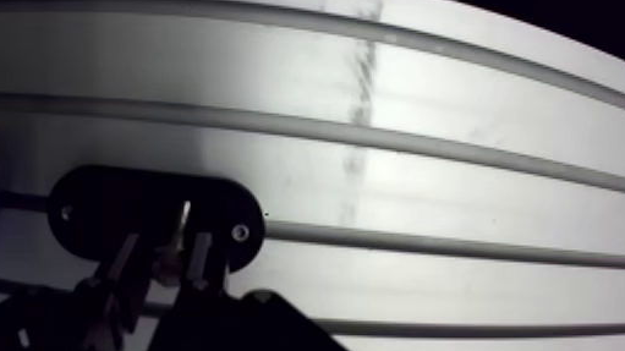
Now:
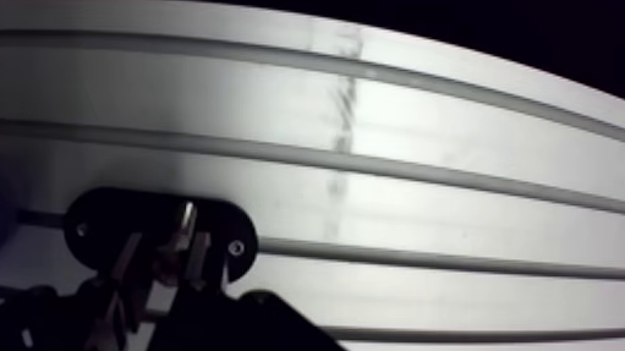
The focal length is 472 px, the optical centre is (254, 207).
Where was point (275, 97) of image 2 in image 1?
[285, 62]
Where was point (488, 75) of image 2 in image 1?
[518, 44]
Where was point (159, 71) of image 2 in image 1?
[154, 35]
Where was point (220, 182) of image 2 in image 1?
[223, 158]
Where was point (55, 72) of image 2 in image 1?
[39, 39]
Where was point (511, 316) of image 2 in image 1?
[539, 308]
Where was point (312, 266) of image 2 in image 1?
[326, 252]
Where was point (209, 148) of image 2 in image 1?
[213, 121]
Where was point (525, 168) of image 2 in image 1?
[556, 146]
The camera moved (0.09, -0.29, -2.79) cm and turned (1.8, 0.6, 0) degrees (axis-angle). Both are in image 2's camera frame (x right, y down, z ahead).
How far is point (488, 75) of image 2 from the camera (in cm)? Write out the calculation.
Match in image 1: (518, 44)
Lens distortion: too large to triangulate
Depth ≈ 23.7 cm
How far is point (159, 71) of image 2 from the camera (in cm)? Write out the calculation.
Match in image 1: (154, 35)
Lens distortion: too large to triangulate
Depth ≈ 23.1 cm
